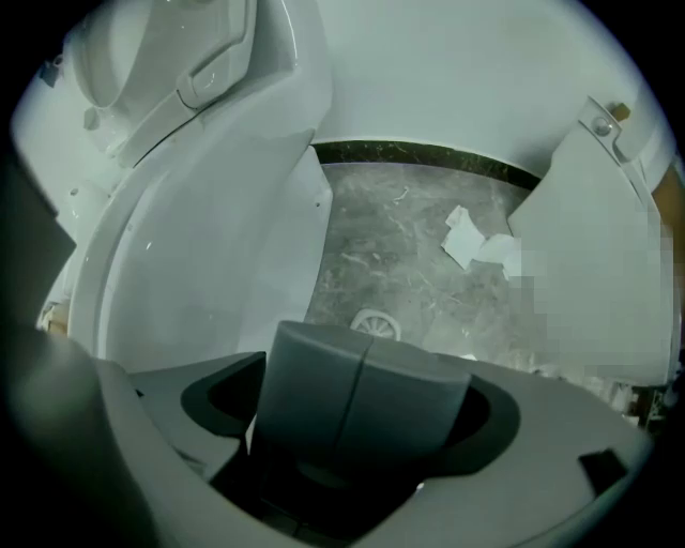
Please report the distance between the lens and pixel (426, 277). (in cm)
40.2
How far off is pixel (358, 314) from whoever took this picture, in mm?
395
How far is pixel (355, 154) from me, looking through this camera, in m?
0.524
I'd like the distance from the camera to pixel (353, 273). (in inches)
16.9
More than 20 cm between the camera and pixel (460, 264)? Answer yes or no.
Yes
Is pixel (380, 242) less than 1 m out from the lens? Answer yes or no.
Yes
